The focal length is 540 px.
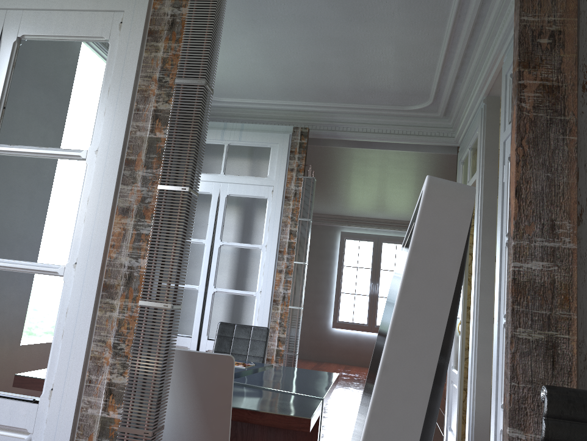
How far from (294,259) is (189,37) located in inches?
124

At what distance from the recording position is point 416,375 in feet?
0.76

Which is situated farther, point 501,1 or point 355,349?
point 355,349

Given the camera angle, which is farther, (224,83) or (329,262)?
(329,262)

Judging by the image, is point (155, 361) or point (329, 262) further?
point (329, 262)

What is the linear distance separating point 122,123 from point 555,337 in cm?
159

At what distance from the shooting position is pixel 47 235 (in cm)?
199

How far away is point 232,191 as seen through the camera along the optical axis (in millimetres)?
5163

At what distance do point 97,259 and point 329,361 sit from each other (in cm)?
975

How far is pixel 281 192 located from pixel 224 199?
56 centimetres

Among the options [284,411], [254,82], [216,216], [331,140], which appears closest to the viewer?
[284,411]

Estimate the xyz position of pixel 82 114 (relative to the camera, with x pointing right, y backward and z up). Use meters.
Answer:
(-0.81, -2.05, 0.40)

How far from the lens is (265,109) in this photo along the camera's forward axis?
5.41m

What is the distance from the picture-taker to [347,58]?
4.08m

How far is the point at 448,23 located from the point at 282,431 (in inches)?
104

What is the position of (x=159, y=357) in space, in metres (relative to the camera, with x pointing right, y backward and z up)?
(-0.44, -1.80, -0.44)

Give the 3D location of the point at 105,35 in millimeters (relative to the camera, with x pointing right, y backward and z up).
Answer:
(-735, -2069, 720)

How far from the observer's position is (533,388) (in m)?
1.54

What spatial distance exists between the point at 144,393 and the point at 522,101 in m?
1.52

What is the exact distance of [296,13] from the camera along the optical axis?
11.5 ft

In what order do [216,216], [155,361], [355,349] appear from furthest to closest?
[355,349], [216,216], [155,361]

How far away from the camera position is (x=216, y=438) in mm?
2160

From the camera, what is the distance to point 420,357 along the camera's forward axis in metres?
0.23
